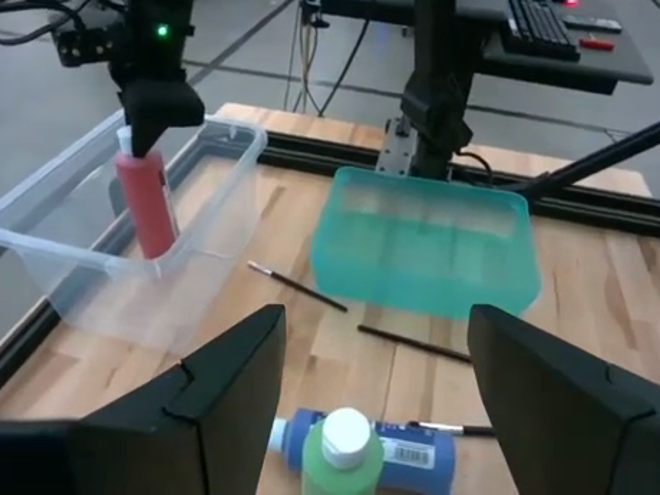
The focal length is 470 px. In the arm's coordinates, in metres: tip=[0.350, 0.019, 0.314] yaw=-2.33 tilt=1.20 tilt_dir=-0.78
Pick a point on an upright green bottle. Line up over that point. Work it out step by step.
Upright green bottle: pixel (342, 445)
Spot straight below the gripper: below the image
Error right in the image ≈ 0.001 m
Error up in the image ≈ 0.049 m
Image right, in the arm's axes = (cos(yaw), sin(yaw)) = (cos(-2.33), sin(-2.33)) = (-0.688, -0.725)
Image up, in the arm's axes = (-sin(yaw), cos(yaw)) = (0.725, -0.688)
Move = error right * image right + error up * image up = 0.001 * (-0.688, -0.725) + 0.049 * (0.725, -0.688) = (0.035, -0.034) m
Goal = tip + move = (0.350, 0.019) + (0.035, -0.034) = (0.385, -0.015) m
Distance to move = sqrt(0.035^2 + (-0.034)^2) = 0.049 m
Lined up already (within 0.02 m)? 0.049 >= 0.02, so no
